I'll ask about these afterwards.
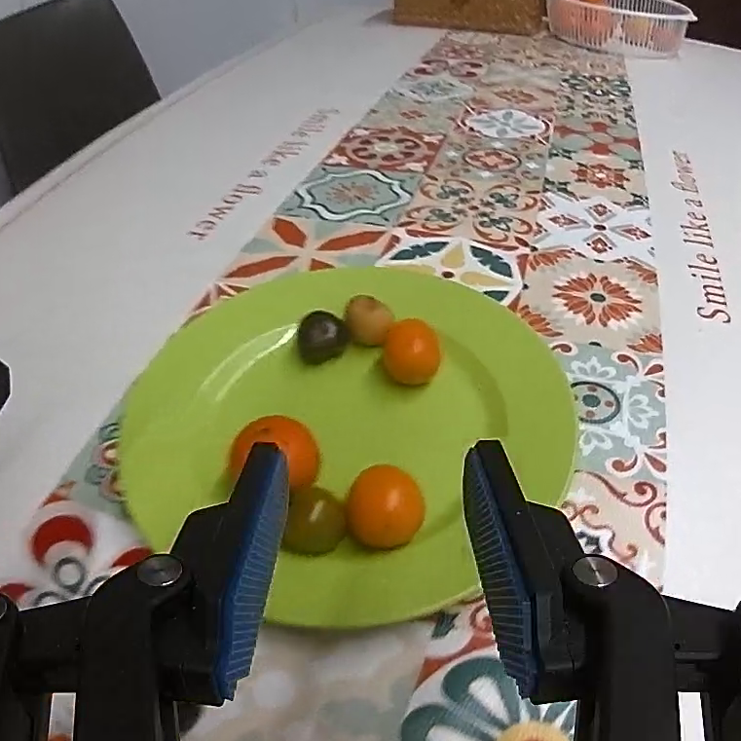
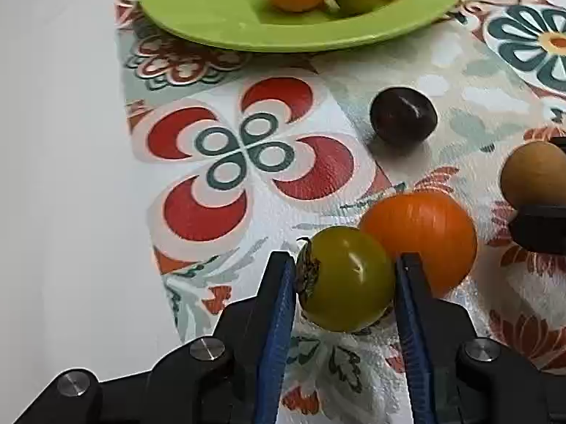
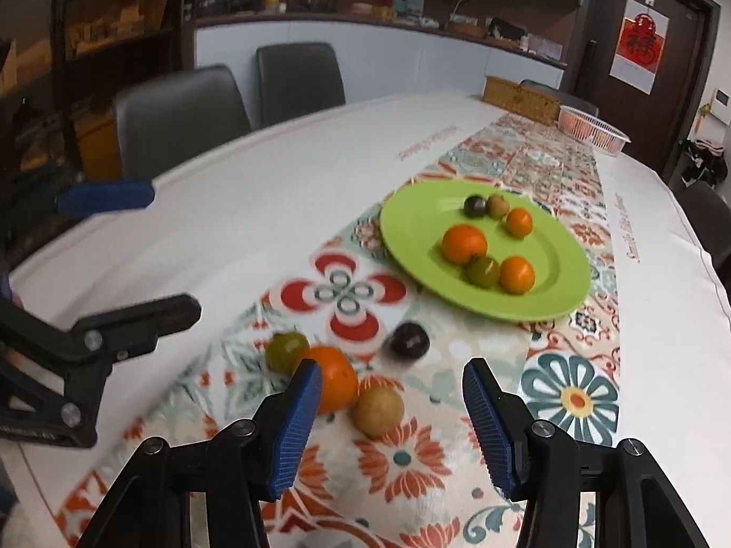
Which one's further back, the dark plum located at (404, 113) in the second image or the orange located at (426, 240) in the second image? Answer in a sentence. The dark plum lies farther out.
